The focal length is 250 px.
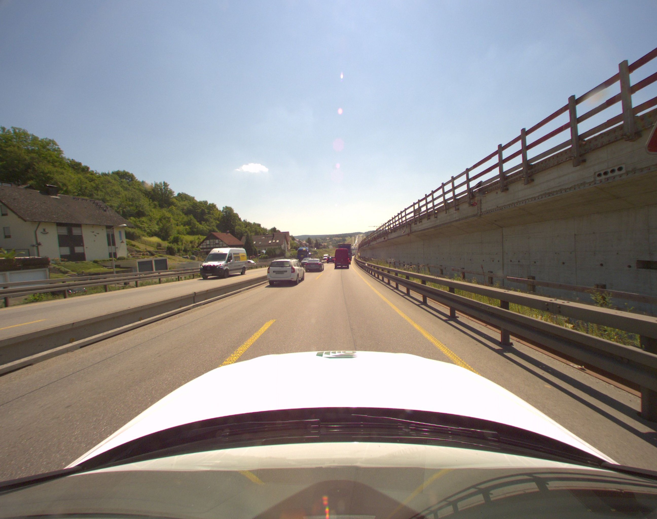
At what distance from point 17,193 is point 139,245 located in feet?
84.5

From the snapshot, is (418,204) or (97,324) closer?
(97,324)

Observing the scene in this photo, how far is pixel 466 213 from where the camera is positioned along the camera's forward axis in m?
11.7

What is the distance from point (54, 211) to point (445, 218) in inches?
1970

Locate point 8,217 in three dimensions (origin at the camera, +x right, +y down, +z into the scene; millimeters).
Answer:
(-41250, -5140, 31255)

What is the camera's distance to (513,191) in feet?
28.3

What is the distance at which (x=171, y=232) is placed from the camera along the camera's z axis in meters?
74.5

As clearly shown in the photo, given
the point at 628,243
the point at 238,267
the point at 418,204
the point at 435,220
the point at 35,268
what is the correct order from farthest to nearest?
the point at 35,268 > the point at 238,267 > the point at 418,204 > the point at 435,220 > the point at 628,243

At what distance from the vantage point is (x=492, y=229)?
11.5 meters

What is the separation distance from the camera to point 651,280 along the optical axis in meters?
5.79

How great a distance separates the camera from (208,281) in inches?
711

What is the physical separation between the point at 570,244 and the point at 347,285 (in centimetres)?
910

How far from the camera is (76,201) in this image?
3967 centimetres

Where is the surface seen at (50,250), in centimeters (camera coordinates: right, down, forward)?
(-3761, -95, 3272)

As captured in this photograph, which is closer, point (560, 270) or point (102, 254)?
point (560, 270)

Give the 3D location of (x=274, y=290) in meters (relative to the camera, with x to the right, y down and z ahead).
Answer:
(-2.85, 1.57, 11.99)

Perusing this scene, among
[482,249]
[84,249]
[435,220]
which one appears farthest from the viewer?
[84,249]

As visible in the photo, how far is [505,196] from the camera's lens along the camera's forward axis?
29.8 ft

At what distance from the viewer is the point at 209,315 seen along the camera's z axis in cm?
686

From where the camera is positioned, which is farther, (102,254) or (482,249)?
(102,254)

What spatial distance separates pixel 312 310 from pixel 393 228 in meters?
20.8

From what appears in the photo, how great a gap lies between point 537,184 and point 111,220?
55.4m

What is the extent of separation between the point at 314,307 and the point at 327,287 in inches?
199
